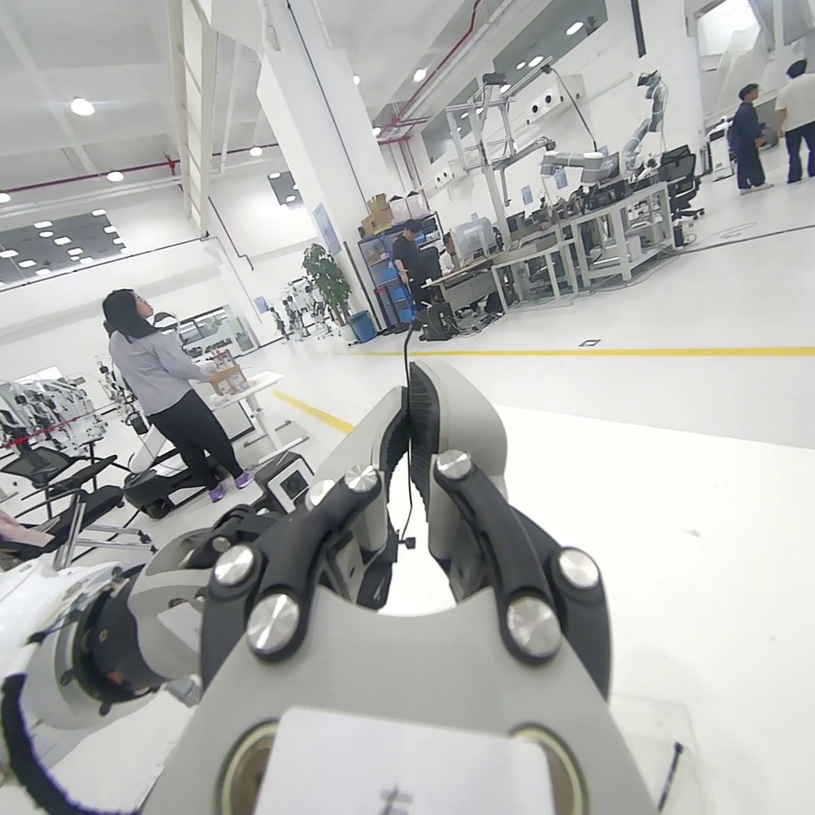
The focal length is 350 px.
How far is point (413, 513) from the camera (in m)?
0.56
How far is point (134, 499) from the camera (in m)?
2.54
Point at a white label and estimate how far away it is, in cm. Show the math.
Pixel: (333, 762)
Edge pixels: (270, 761), (546, 761)
Size in the image = 546 - 270 = 276 px
Real size ≈ 3.9 cm
Distance from the camera = focal length × real size / size in the image = 350 × 3.9 / 276 = 4.9 cm
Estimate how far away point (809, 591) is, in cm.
27.6
